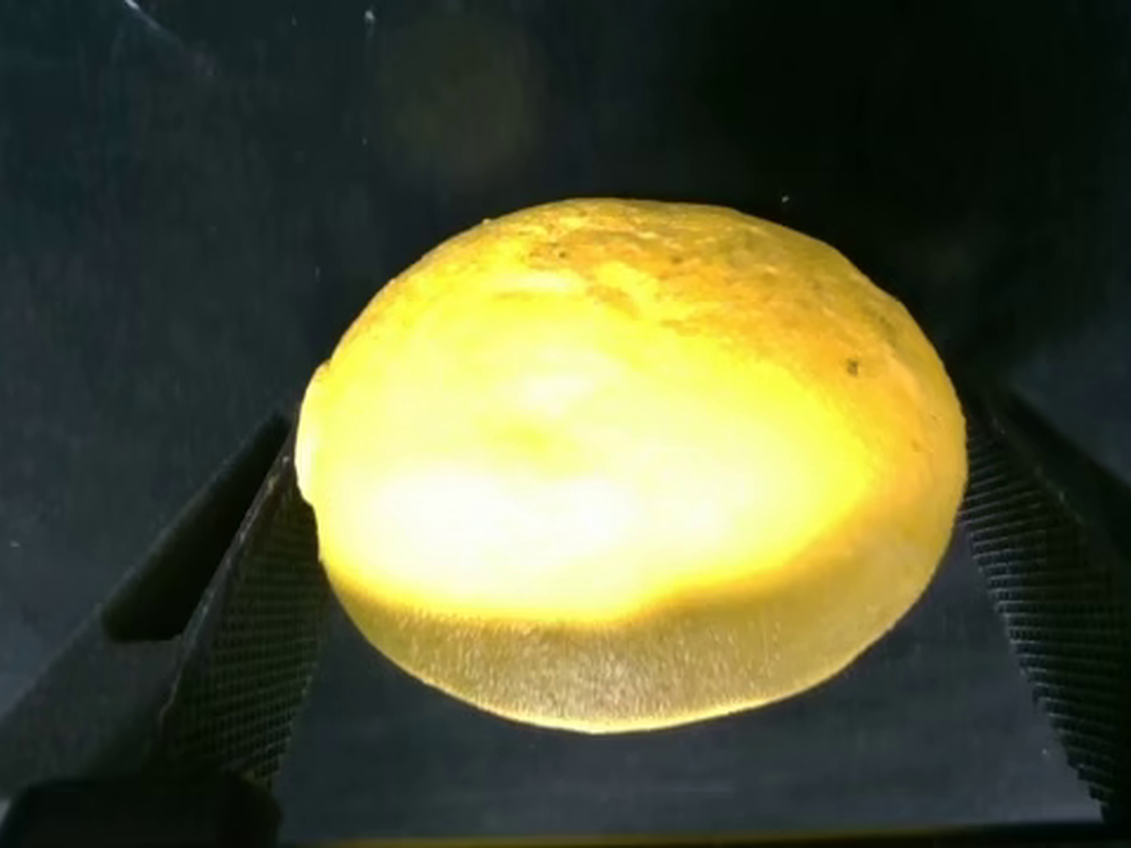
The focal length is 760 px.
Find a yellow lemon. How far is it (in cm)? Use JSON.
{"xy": [632, 434], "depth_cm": 7.1}
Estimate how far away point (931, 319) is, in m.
0.114
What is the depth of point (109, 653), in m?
0.072
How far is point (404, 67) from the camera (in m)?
0.088
